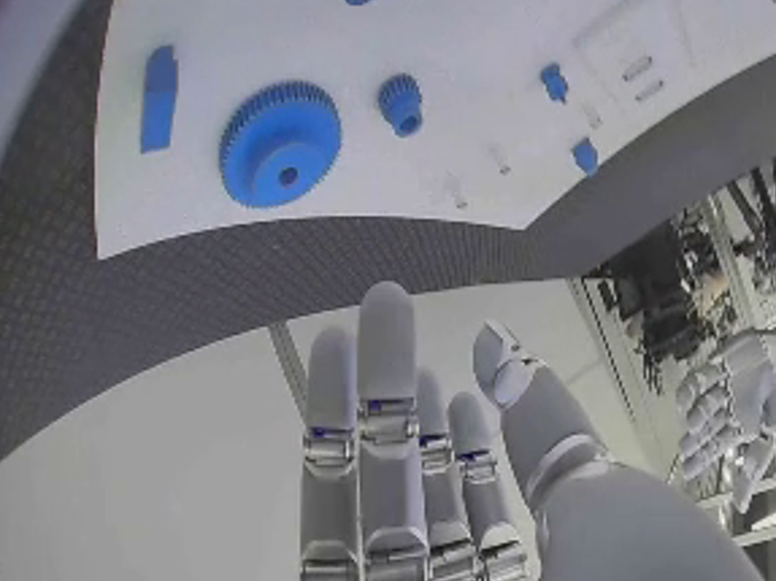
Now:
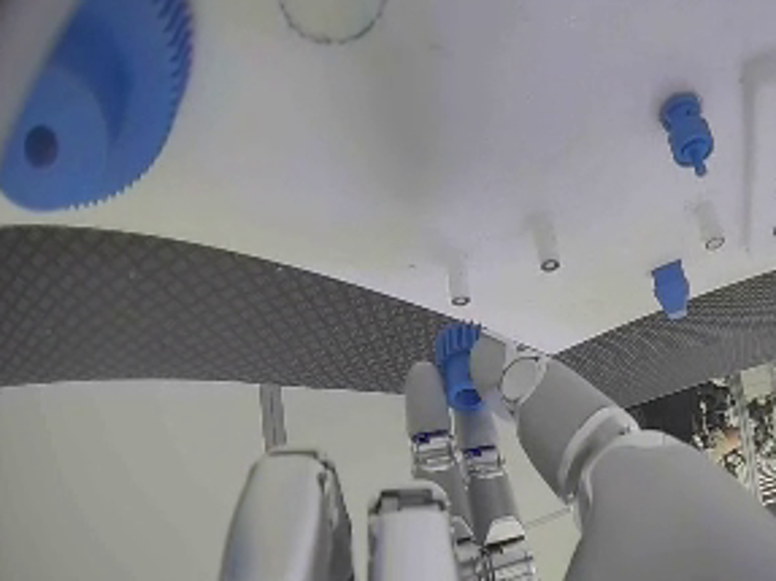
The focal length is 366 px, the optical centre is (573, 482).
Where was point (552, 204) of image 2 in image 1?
[498, 137]
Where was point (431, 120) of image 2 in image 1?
[434, 125]
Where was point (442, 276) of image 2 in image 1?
[448, 196]
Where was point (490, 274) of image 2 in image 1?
[475, 183]
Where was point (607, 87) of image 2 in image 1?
[508, 82]
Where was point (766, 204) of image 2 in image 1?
[621, 89]
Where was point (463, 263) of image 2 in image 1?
[458, 183]
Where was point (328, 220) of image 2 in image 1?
[386, 184]
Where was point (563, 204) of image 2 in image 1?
[504, 135]
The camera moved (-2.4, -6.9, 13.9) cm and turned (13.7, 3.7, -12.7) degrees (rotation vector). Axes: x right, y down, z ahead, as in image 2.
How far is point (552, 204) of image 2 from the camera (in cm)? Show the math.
Same point in image 1: (498, 137)
Lens distortion: too large to triangulate
Depth ≈ 13.7 cm
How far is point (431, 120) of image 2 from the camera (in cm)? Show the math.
Same point in image 1: (434, 125)
Lens distortion: too large to triangulate
Depth ≈ 8.3 cm
